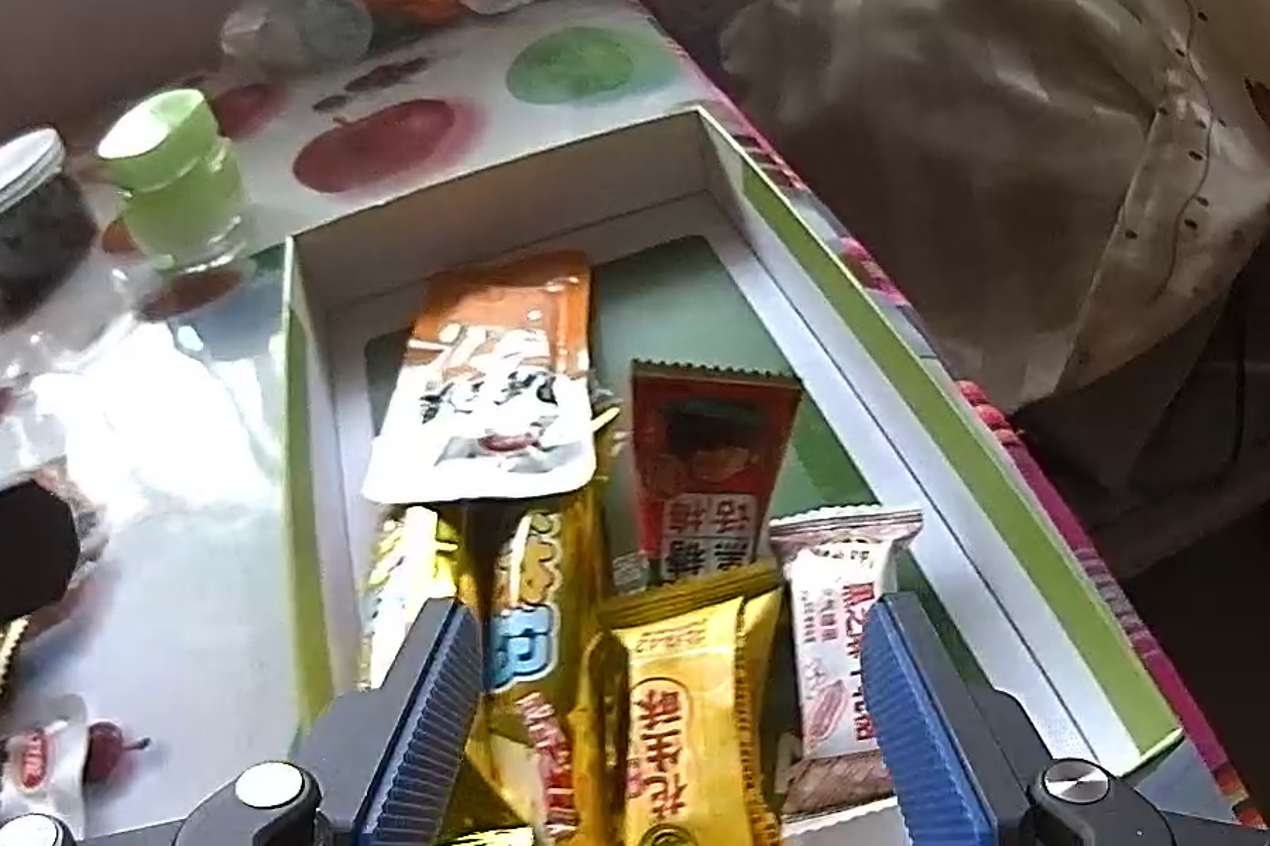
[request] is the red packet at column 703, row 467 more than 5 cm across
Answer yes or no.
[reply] No.
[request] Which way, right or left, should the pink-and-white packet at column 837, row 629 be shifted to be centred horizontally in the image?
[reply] Left.
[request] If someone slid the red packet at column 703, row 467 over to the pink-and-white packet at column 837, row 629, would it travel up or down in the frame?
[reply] Down.
